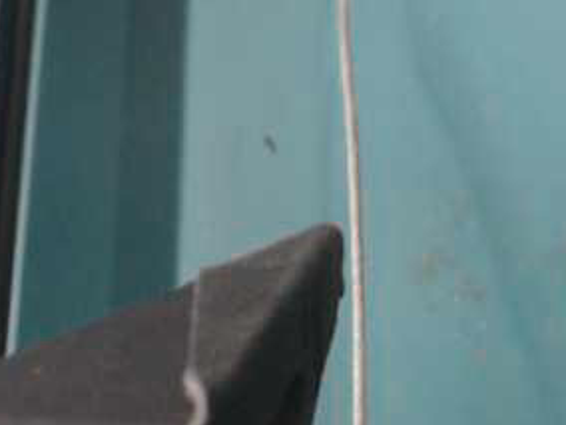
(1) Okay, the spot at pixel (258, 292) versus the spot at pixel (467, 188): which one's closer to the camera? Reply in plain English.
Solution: The spot at pixel (258, 292), by the look of it.
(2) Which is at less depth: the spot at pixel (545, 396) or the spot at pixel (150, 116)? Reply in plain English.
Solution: I'd say the spot at pixel (545, 396).
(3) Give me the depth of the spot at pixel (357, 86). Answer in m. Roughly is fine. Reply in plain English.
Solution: Roughly 0.28 m from the viewpoint.
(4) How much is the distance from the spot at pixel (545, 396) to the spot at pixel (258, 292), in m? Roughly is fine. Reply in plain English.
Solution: Somewhere around 0.15 m.
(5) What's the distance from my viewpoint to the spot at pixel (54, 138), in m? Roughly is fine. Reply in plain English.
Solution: Somewhere near 0.29 m.
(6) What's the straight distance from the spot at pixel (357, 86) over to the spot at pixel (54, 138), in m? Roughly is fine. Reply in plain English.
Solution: It's about 0.07 m.
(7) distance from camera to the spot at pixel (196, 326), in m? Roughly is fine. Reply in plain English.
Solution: Around 0.10 m.
